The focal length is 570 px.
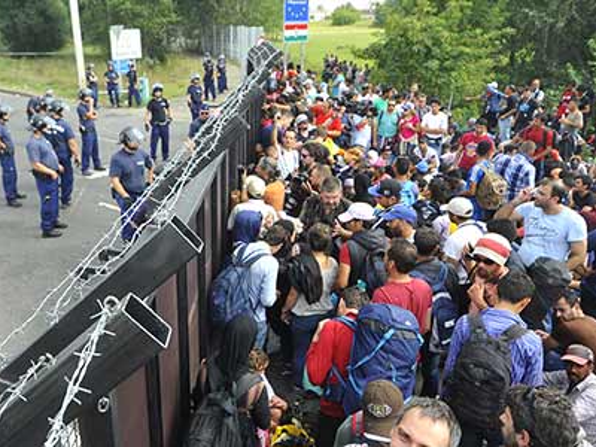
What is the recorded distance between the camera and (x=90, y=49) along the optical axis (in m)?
39.7

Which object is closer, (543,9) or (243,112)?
(243,112)

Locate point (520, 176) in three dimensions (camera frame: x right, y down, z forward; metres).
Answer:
(2.72, -0.58, 7.52)

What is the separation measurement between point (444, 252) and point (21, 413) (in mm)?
4105

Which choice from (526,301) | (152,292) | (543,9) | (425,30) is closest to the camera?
(152,292)

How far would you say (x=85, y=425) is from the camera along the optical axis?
1.82m

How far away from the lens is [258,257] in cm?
432

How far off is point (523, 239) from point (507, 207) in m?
0.74

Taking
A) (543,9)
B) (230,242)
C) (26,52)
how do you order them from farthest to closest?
(26,52)
(543,9)
(230,242)

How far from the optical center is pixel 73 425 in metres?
1.80

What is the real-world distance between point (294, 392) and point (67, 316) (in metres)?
3.17

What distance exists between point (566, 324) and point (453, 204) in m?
1.77

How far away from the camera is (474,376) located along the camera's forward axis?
3.32 metres

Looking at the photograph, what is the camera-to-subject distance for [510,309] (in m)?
3.59

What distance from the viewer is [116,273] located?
223cm

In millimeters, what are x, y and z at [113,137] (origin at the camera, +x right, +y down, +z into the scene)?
(-5268, -2456, 15811)

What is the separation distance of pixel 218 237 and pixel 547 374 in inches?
109

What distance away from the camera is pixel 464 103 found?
68.8 ft

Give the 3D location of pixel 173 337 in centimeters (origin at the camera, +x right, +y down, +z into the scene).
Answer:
(-65, 60, 293)

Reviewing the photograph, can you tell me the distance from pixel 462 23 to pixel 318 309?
62.7 feet

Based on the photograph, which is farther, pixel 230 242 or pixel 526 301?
pixel 230 242

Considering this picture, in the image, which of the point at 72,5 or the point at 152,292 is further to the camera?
the point at 72,5

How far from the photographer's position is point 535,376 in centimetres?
354
